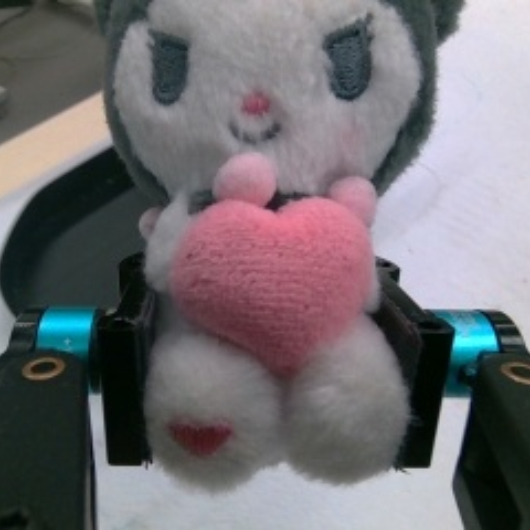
Zoomed in at the bottom of this image and scrolling up, which of the pink heart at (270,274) or the plush toy comes into view first?
The pink heart.
In a NumPy image array indexed as img[row, col] with row 0 at the top, is the row index of the plush toy smaller than that of the pink heart?
Yes.
